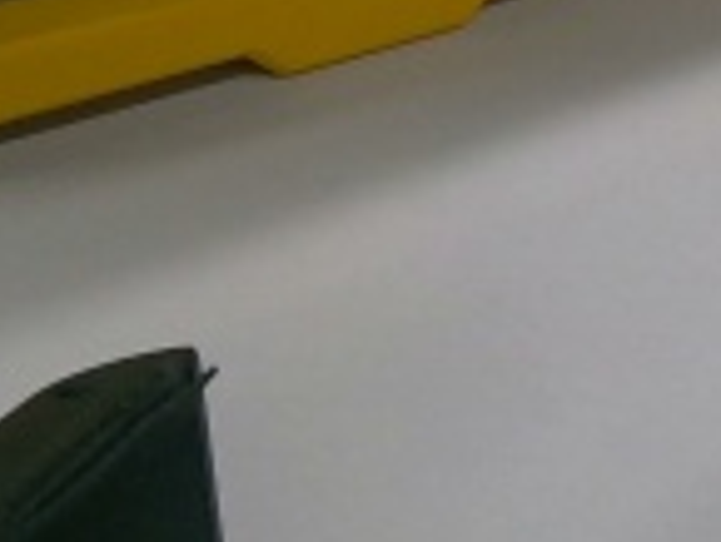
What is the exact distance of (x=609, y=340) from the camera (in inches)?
7.49

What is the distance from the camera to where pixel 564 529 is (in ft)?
0.528

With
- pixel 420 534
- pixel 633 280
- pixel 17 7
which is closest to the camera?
pixel 420 534

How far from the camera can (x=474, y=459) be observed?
0.172 metres

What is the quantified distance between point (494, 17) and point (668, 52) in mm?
45

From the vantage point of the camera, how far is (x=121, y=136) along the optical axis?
0.775ft

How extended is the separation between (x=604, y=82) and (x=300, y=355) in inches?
4.30

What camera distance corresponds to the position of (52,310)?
199mm

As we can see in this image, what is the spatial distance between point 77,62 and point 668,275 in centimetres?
12.0

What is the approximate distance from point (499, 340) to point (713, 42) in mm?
123

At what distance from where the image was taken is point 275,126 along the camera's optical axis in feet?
0.785

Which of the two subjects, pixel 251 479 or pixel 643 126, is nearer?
pixel 251 479

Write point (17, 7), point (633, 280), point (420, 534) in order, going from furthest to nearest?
point (17, 7) > point (633, 280) > point (420, 534)

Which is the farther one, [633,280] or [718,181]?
[718,181]

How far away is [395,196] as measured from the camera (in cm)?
22.2

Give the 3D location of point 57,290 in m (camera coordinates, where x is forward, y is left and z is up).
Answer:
(0.203, 0.050, -0.004)

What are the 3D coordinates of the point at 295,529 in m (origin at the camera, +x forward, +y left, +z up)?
(0.164, 0.009, -0.038)

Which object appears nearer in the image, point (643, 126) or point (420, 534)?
point (420, 534)

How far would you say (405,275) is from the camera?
20.4cm

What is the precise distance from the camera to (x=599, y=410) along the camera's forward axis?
179 millimetres

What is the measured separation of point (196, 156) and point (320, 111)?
2.9cm

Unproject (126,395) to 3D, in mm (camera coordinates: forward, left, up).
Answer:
(85, 17, -9)

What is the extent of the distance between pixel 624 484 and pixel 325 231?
0.258 ft
